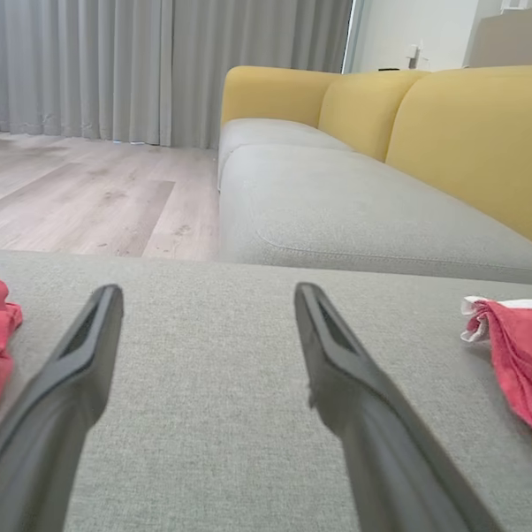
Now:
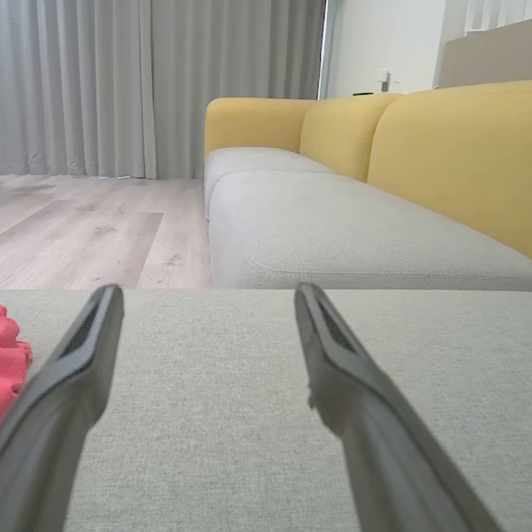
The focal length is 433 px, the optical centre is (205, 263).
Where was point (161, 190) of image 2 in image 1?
[174, 158]
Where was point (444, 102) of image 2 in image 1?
[473, 83]
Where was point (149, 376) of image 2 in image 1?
[139, 348]
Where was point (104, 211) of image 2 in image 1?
[116, 177]
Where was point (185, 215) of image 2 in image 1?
[197, 185]
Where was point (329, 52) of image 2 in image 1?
[357, 24]
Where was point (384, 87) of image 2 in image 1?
[412, 63]
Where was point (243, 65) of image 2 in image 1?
[267, 33]
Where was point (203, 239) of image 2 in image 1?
[213, 211]
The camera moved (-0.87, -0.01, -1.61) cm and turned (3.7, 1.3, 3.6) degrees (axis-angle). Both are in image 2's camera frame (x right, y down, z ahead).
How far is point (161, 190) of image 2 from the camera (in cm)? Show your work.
In image 1: (174, 158)
Lens distortion: small
With the camera's turn undone = (174, 158) rotated by (-3.7, -1.3, -3.6) degrees = (159, 189)
Disparity in x = 159 − 161 = -2 px, too small to triangulate
Estimated depth ≈ 317.7 cm
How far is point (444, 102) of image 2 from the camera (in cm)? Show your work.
In image 1: (473, 83)
Lens distortion: too large to triangulate
Estimated depth ≈ 124.5 cm
